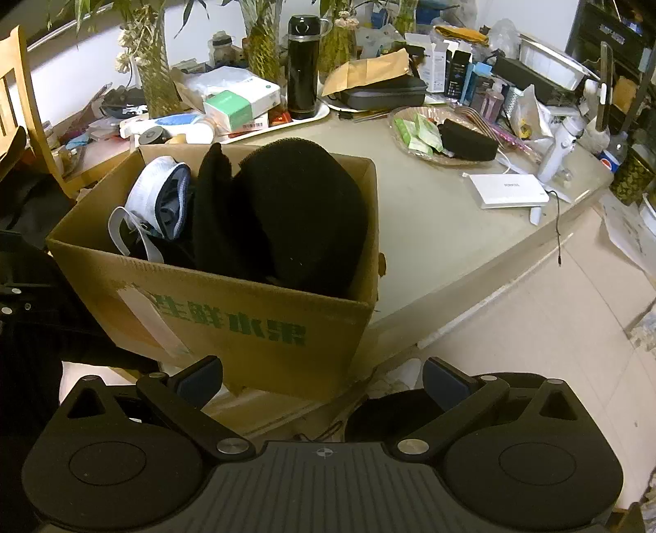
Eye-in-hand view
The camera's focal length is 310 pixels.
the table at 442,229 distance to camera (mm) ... 457
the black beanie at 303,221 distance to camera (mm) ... 189
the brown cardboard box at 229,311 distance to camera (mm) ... 188
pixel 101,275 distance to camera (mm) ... 185
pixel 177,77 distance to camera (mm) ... 547
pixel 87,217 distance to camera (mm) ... 222
